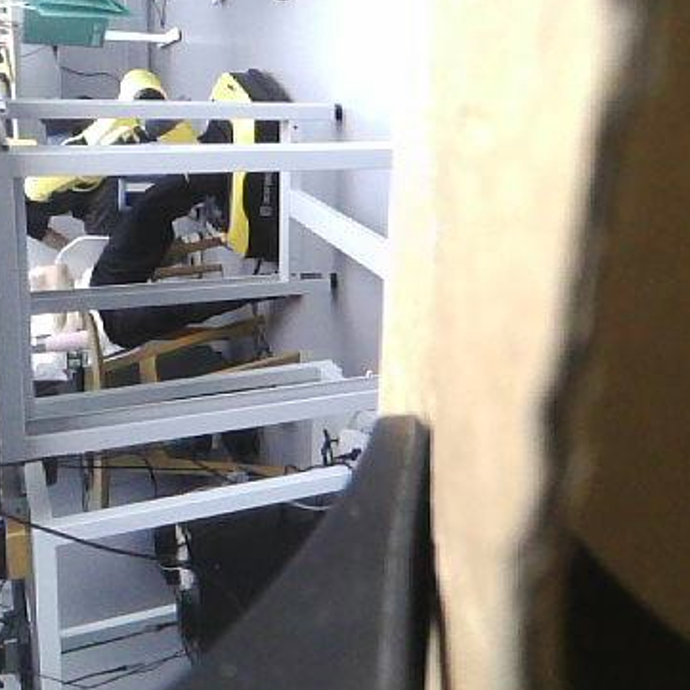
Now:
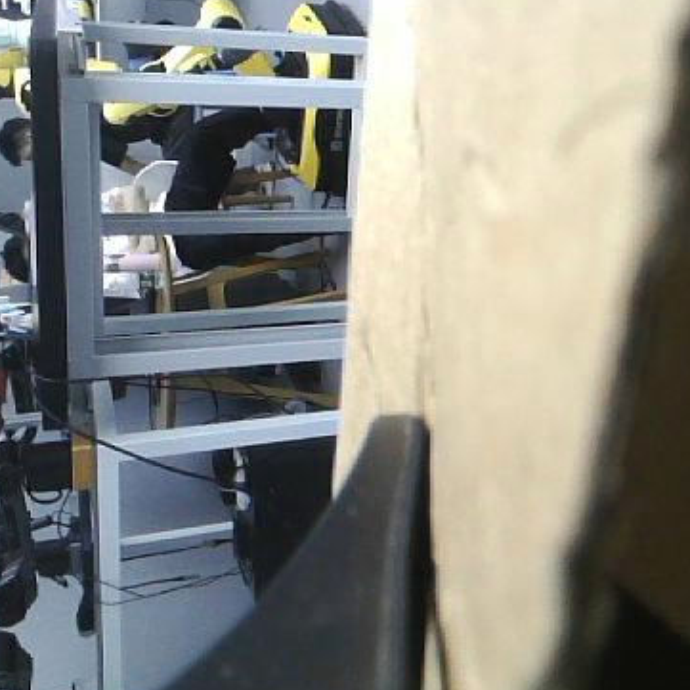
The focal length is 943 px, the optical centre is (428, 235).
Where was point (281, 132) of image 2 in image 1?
[209, 201]
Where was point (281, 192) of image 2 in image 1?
[211, 261]
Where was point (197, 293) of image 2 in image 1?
[128, 369]
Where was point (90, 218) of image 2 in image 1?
[17, 296]
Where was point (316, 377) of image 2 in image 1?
[254, 447]
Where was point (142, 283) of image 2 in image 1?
[70, 363]
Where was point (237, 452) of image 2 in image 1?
[180, 527]
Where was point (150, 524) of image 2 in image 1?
[89, 613]
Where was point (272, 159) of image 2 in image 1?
[200, 229]
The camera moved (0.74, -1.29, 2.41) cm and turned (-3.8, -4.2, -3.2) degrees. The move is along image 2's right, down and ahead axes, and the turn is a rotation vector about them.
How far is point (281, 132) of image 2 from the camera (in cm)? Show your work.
Match in image 1: (209, 201)
Lens distortion: small
Corrected for the turn = (209, 201) rotated by (3.8, 4.2, 3.2) degrees = (284, 129)
Disparity in x = 284 - 281 = 3 px, too small to triangulate
Estimated depth ≈ 364.8 cm
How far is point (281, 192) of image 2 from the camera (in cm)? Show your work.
Match in image 1: (211, 261)
Lens distortion: small
Corrected for the turn = (211, 261) rotated by (3.8, 4.2, 3.2) degrees = (283, 188)
Disparity in y = 188 - 192 = -4 px, too small to triangulate
Estimated depth ≈ 378.1 cm
